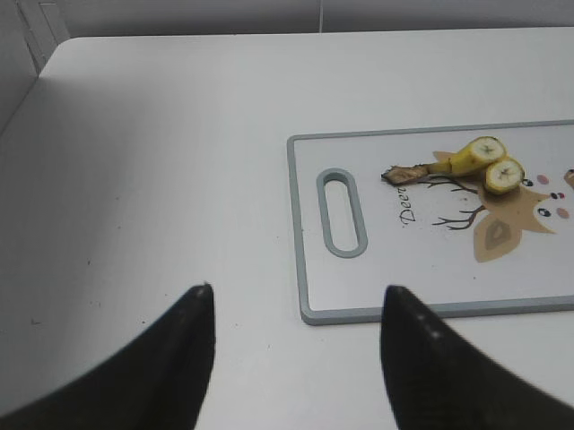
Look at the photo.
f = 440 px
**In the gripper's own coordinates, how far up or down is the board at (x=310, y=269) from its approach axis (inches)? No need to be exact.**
5 down

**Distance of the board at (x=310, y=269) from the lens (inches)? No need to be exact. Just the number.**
15

